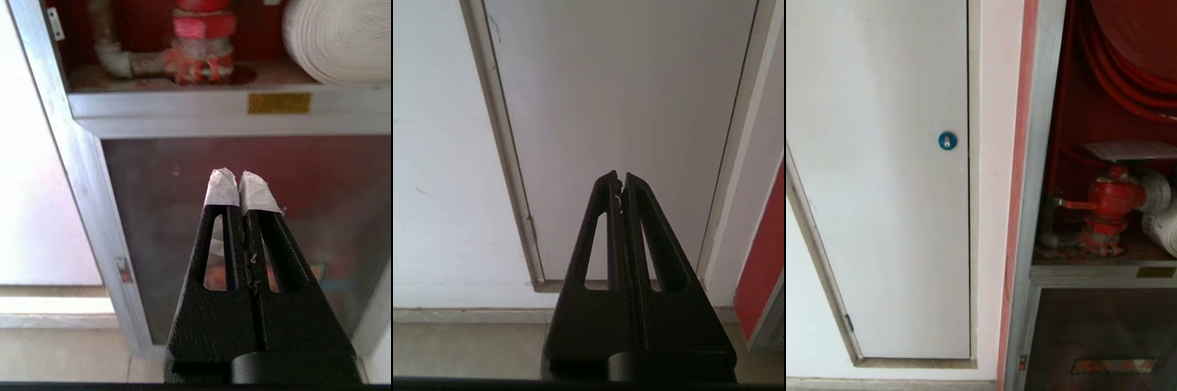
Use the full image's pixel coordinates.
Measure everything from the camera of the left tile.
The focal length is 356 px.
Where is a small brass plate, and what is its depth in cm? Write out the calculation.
Pixel: (278, 103)
Opposite edges: (246, 103), (310, 102)
Apparent size = √((310 - 246)² + (103 - 102)²) = 64 px
True size ≈ 9.2 cm
Depth = focal length × true size / apparent size = 356 × 9.2 / 64 = 51.2 cm
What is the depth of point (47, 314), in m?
1.253
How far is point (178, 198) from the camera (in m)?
0.642
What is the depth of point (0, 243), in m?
1.061
